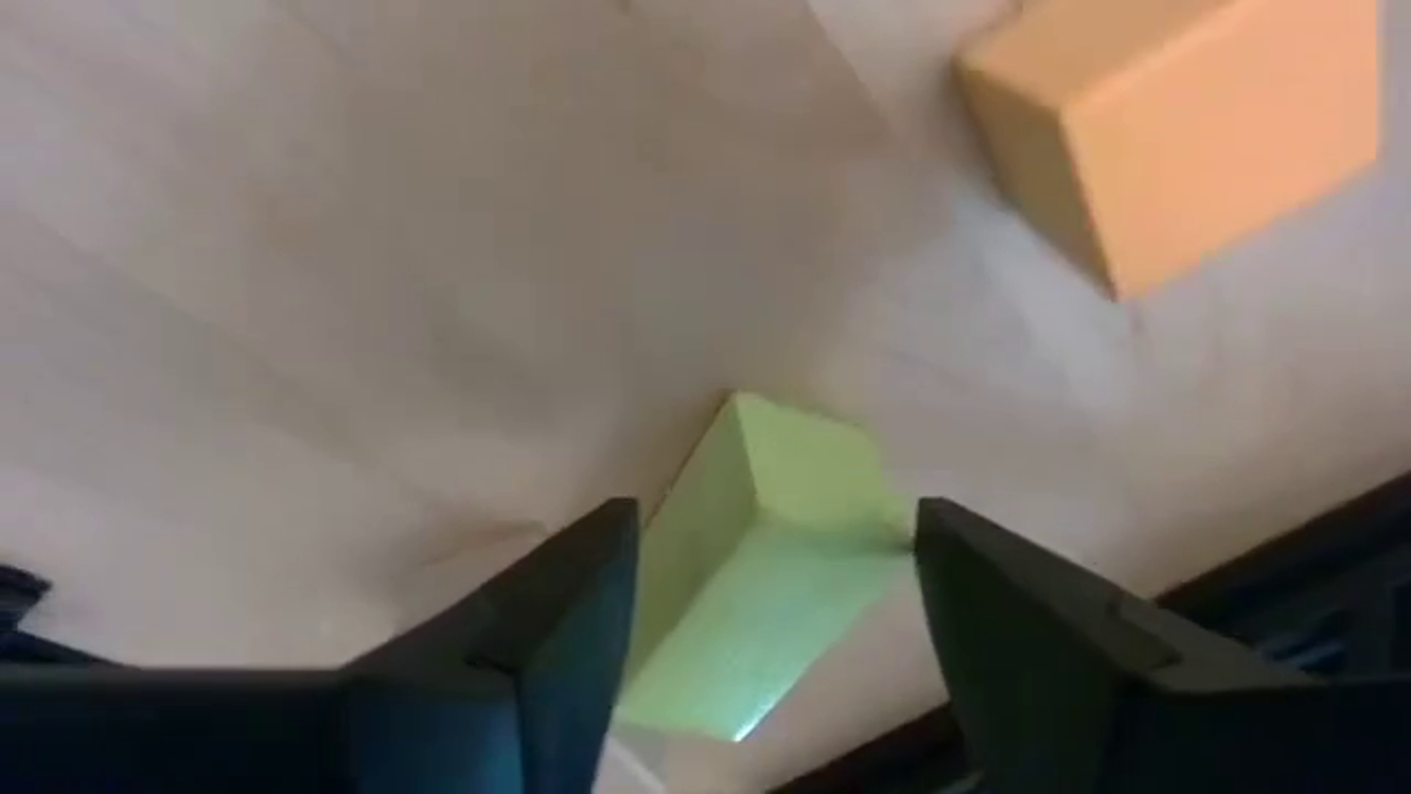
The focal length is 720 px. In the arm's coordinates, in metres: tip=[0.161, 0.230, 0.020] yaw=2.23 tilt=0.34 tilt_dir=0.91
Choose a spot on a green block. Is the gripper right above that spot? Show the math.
Green block: at (759, 576)
Going straight down, the gripper lands at: (777, 522)
Offset right in the picture: about -0.003 m
Offset up in the picture: about -0.006 m
Picture right, in the arm's axes = (cos(yaw), sin(yaw)) = (cos(2.23), sin(2.23)) = (-0.612, 0.790)
Picture up, in the arm's axes = (-sin(yaw), cos(yaw)) = (-0.790, -0.612)
Move = offset right * picture right + offset up * picture up = -0.003 * (-0.612, 0.790) + (-0.006) * (-0.790, -0.612) = (0.007, 0.001) m
Target = tip + move = (0.161, 0.230) + (0.007, 0.001) = (0.168, 0.231) m
Distance to move = sqrt(0.007^2 + 0.001^2) = 0.007 m
Lined up (within 0.02 m)? 0.007 < 0.02, so yes
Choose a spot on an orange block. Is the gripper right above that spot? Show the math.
Orange block: at (1167, 122)
Going straight down, the gripper lands at: (777, 522)
Offset right in the picture: about 0.038 m
Offset up in the picture: about 0.058 m
Picture right, in the arm's axes = (cos(yaw), sin(yaw)) = (cos(2.23), sin(2.23)) = (-0.612, 0.790)
Picture up, in the arm's axes = (-sin(yaw), cos(yaw)) = (-0.790, -0.612)
Move = offset right * picture right + offset up * picture up = 0.038 * (-0.612, 0.790) + 0.058 * (-0.790, -0.612) = (-0.069, -0.005) m
Target = tip + move = (0.161, 0.230) + (-0.069, -0.005) = (0.092, 0.225) m
Distance to move = sqrt((-0.069)^2 + (-0.005)^2) = 0.069 m
Lined up (within 0.02 m)? 0.069 >= 0.02, so no
